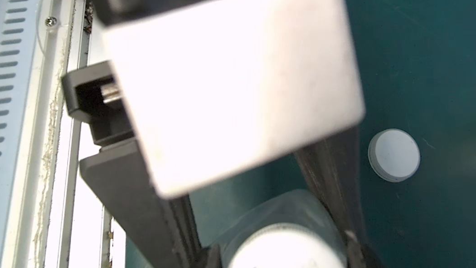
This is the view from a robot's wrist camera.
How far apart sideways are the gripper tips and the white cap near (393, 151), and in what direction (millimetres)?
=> 99 millimetres to the right
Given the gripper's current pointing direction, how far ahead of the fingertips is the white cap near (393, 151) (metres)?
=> 0.149 metres
